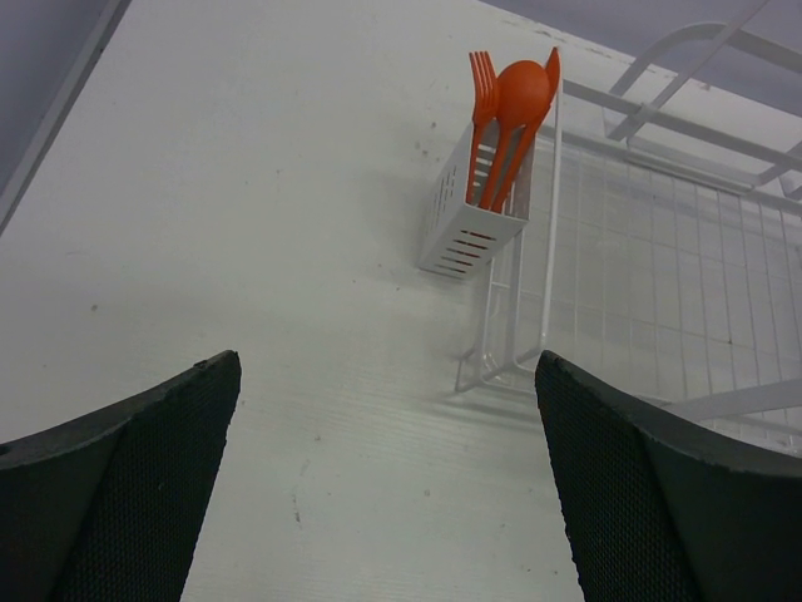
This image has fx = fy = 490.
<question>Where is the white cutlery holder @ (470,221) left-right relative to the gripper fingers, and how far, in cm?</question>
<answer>5 cm to the right, roughly.</answer>
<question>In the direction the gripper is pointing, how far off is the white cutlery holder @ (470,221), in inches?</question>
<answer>Around 8 in to go.</answer>
